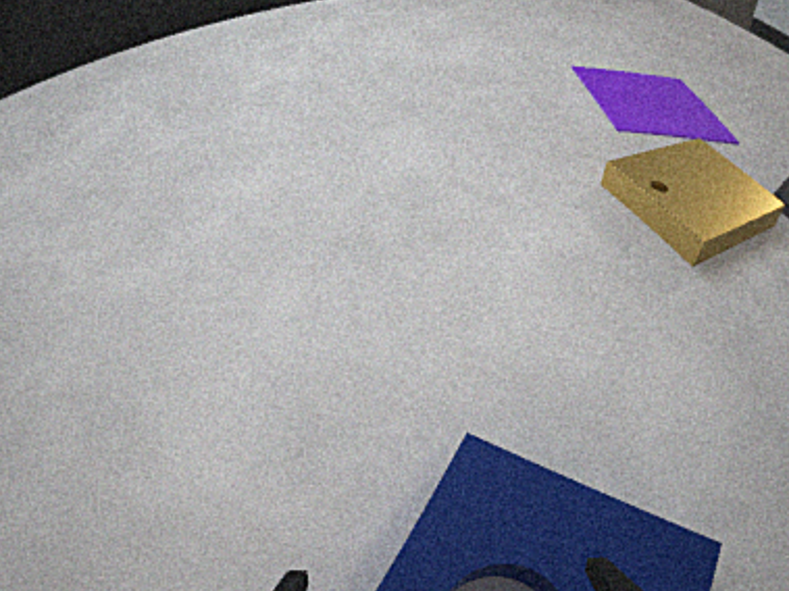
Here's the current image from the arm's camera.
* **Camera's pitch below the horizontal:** 47°
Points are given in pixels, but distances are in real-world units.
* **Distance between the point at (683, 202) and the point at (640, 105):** 14 cm
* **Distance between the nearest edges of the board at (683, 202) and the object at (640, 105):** 3 cm
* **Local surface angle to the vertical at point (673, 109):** 90°
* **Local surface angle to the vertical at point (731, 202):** 90°
